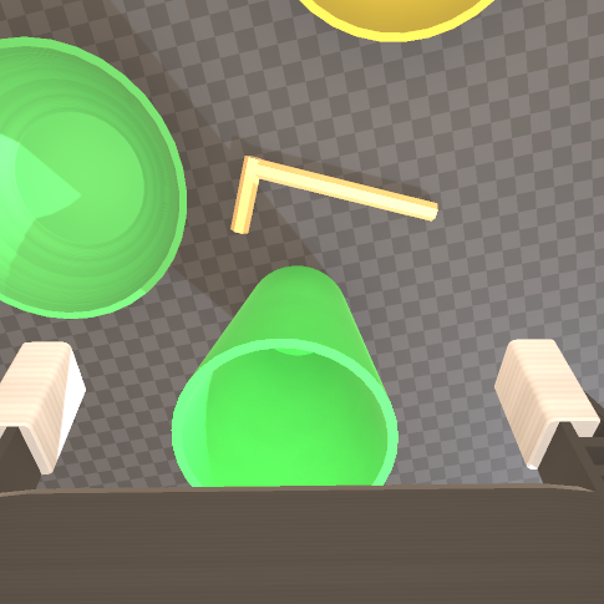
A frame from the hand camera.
Input: How far back from the lens is the hex key at 320,186? Answer in centimetres.
Output: 23.2 centimetres
Input: How far away does pixel 285,189 sit from the point where this was shot? Answer in centimetres.
Output: 24.1 centimetres
Input: Depth of the cup at 287,395 from the viewer? Answer in centimetres.
Output: 23.5 centimetres
Input: How far is it from the bowl at 61,179 over to the cup at 287,395? Answer in centimetres.
Output: 13.9 centimetres
Input: How far is pixel 574,74 from the hex key at 320,186? Answer in centimetres.
Output: 11.4 centimetres
